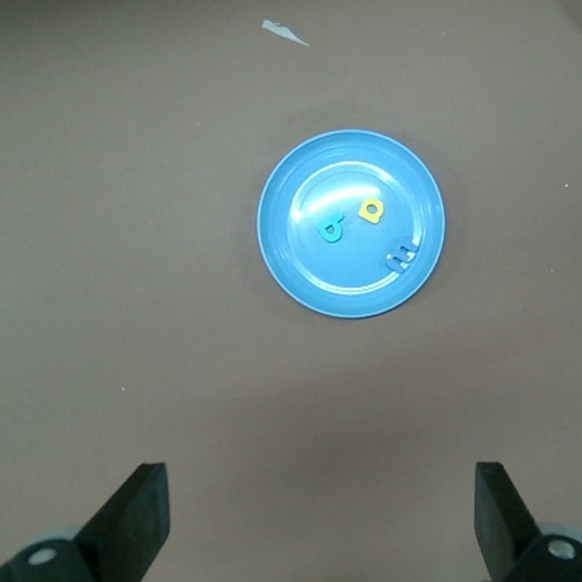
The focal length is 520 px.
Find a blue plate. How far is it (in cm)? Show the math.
Pixel: (350, 218)
Opposite edges: (284, 157), (418, 290)
Size in pixels = √((418 − 284)² + (290 − 157)²) = 189 px
Real size ≈ 19.9 cm
Depth = focal length × real size / size in pixels = 520 × 19.9 / 189 = 54.8 cm
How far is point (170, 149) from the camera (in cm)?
56.4
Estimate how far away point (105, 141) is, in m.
0.562
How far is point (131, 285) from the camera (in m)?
0.570
